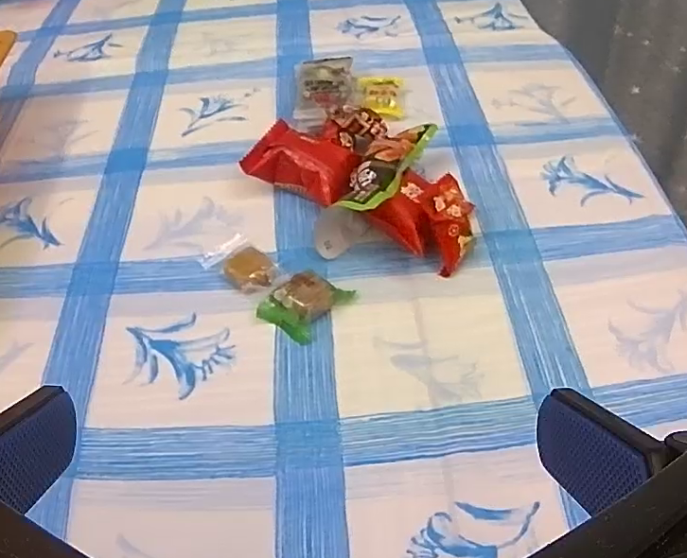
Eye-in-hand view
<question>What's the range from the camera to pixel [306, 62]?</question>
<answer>51.1cm</answer>
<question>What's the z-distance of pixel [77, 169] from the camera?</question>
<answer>45.9cm</answer>
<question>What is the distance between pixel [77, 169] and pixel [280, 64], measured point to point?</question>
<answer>18.6cm</answer>
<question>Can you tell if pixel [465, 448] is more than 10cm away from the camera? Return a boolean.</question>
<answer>true</answer>
